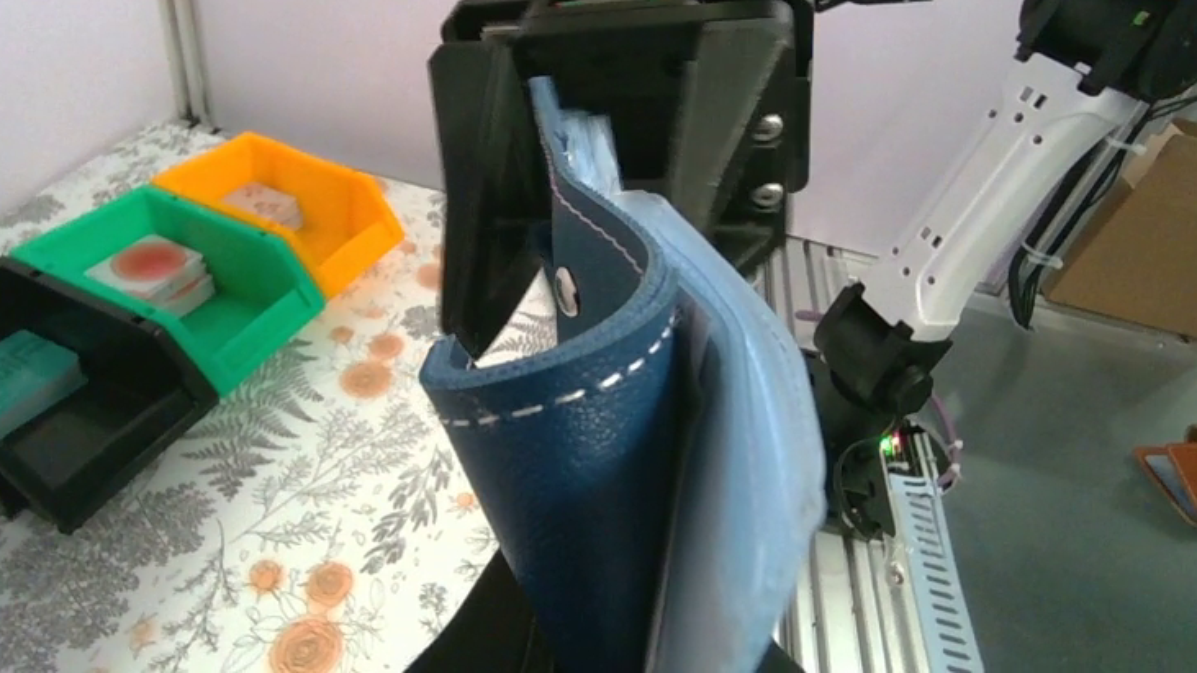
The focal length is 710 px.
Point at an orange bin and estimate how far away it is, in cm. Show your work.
Position in the image: (352, 231)
Edge pixels: (215, 149), (379, 257)
Span in the image = sqrt((379 - 215)**2 + (257 - 149)**2) = 196 px
Actual span ~ 18.7 cm
Depth = focal length * actual span / span in the image = 710 * 18.7 / 196 = 67.7 cm
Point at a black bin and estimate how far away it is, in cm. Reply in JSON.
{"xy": [87, 469], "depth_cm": 42.3}
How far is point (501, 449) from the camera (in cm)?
6.0
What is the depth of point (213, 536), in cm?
45.2
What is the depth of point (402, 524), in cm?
48.3
